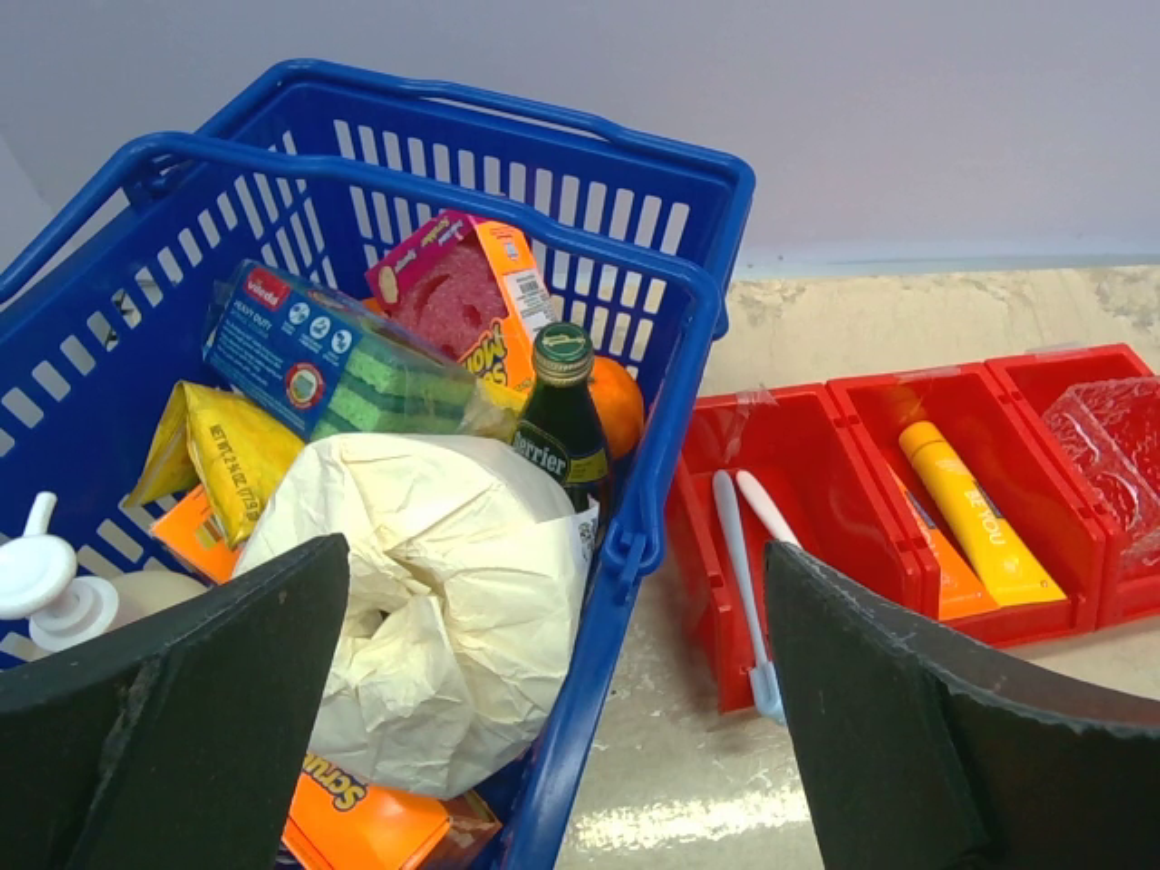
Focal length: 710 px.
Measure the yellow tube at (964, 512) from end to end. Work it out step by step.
Actual size ~ 14.4 cm
Edges: (903, 433), (1034, 602)
Size in pixels = sqrt((1034 - 903)**2 + (602 - 433)**2) = 214 px
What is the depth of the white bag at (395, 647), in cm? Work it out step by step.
Actual size ~ 10.8 cm
Edges: (367, 778), (440, 438)
Size in pixels = sqrt((440 - 367)**2 + (778 - 438)**2) = 348 px
Depth = focal length * actual size / size in pixels = 710 * 10.8 / 348 = 22.0 cm
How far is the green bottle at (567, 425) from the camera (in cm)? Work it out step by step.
Actual size ~ 4.3 cm
Edges: (515, 432), (599, 421)
Size in pixels = sqrt((599 - 515)**2 + (432 - 421)**2) = 85 px
Depth = focal length * actual size / size in pixels = 710 * 4.3 / 85 = 35.9 cm
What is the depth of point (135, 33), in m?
0.450
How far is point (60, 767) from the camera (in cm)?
6.7
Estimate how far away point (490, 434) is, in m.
0.390
